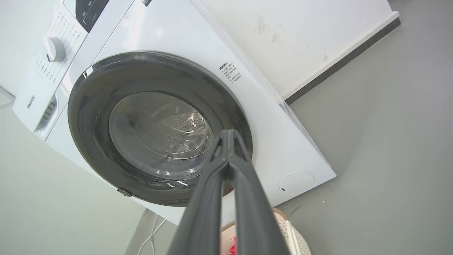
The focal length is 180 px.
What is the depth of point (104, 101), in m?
0.430
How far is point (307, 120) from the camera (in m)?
0.873
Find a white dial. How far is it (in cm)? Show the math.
Pixel: (56, 49)
Edge pixels: (53, 37), (57, 61)
Size in the image = sqrt((57 - 53)^2 + (61 - 37)^2) = 24 px
Actual size ≈ 5.4 cm
Depth = focal length * actual size / size in the image = 180 * 5.4 / 24 = 40.5 cm
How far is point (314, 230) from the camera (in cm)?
52.6
